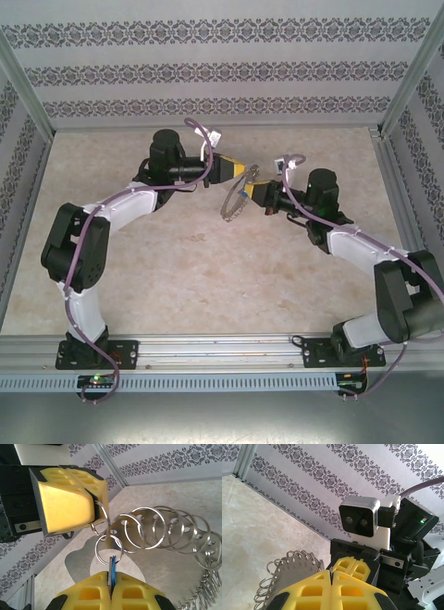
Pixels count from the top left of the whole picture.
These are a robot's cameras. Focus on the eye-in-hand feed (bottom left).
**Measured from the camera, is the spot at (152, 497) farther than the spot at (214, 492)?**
yes

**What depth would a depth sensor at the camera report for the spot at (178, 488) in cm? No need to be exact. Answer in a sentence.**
In this image, the depth of the spot at (178, 488) is roughly 49 centimeters.

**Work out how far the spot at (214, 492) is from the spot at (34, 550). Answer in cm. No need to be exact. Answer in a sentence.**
A string stretched from the spot at (214, 492) to the spot at (34, 550) would measure 78 centimeters.

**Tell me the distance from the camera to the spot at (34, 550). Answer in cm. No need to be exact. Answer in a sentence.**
In camera coordinates, the spot at (34, 550) has a depth of 70 centimeters.

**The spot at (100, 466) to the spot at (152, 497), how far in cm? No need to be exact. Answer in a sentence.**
The real-world distance between the spot at (100, 466) and the spot at (152, 497) is approximately 39 centimeters.

